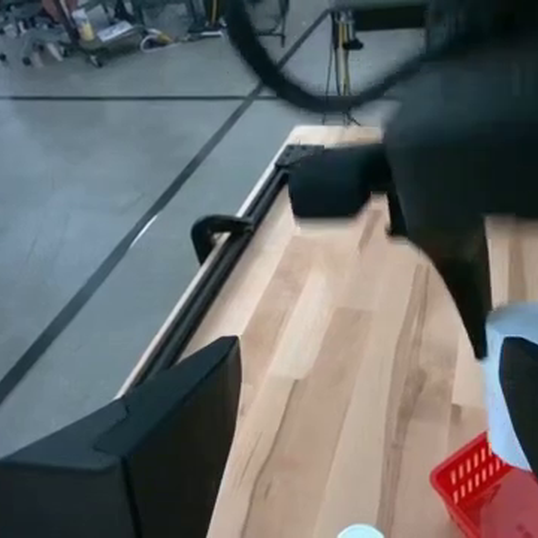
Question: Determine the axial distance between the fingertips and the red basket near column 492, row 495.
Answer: 18.7 centimeters along the approach axis.

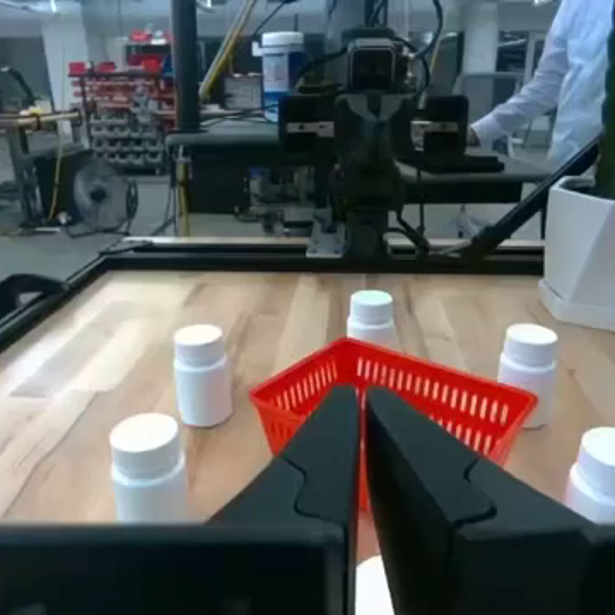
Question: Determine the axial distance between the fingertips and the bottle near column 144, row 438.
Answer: 13.5 centimeters along the approach axis.

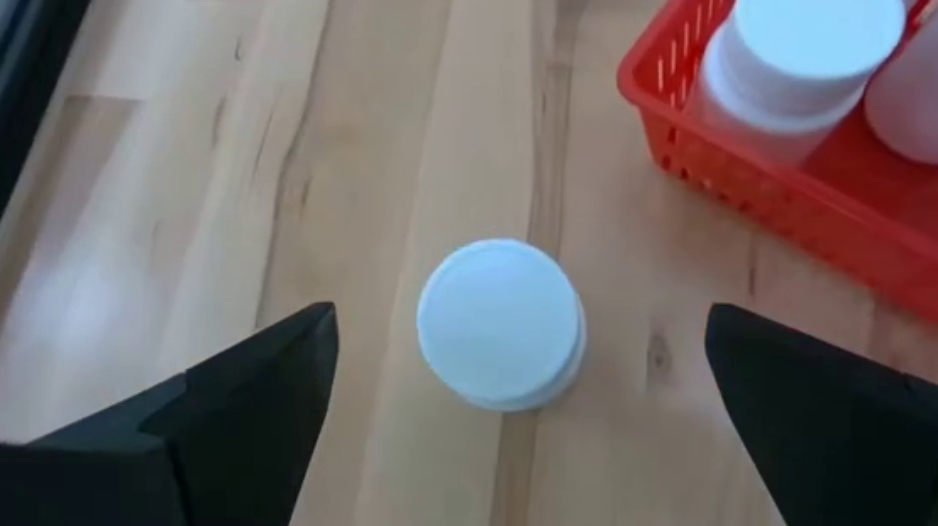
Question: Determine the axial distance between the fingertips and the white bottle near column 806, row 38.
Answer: 3.4 centimeters along the approach axis.

